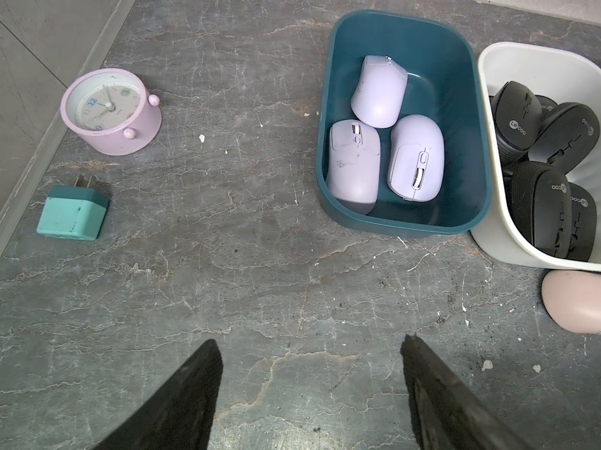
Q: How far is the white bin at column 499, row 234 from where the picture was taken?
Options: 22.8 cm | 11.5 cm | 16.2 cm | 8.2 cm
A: 22.8 cm
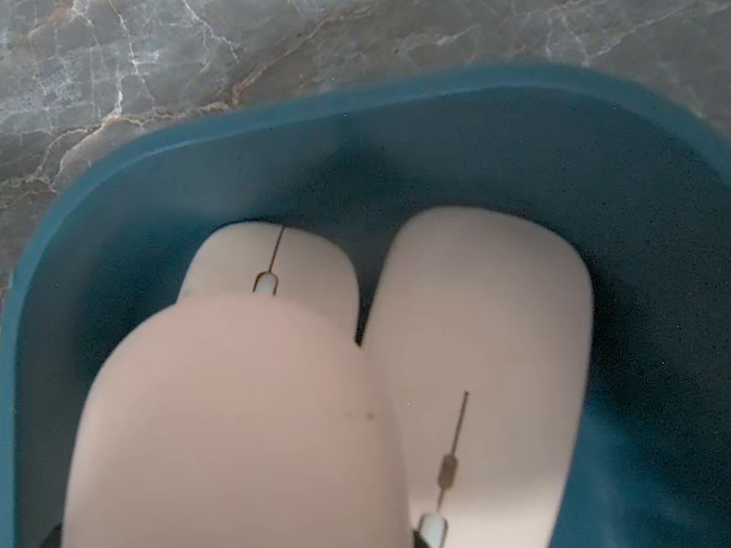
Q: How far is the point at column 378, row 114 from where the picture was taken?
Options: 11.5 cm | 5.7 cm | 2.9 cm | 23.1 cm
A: 11.5 cm
